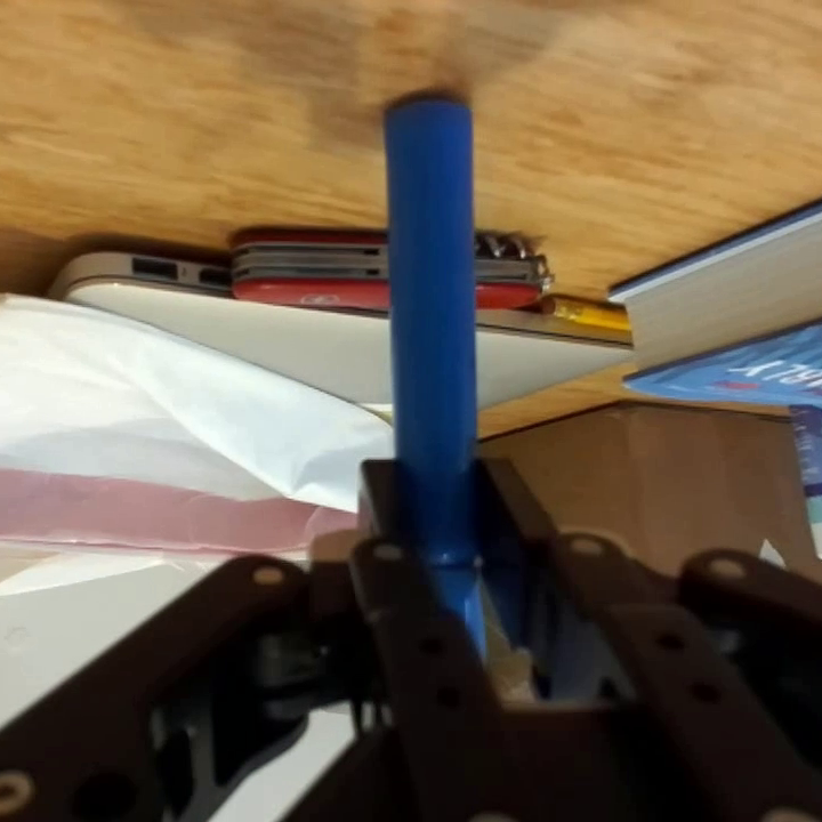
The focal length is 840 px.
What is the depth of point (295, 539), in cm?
34.1
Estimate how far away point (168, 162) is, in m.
0.182
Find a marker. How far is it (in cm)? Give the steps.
Location: (430, 287)
Endpoints: (393, 377), (476, 375)
Size in the image = sqrt((476 - 393)**2 + (377 - 375)**2) = 83 px
True size ~ 1.6 cm
Distance from the camera = focal length * true size / size in the image = 840 * 1.6 / 83 = 16.2 cm
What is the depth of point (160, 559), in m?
0.351
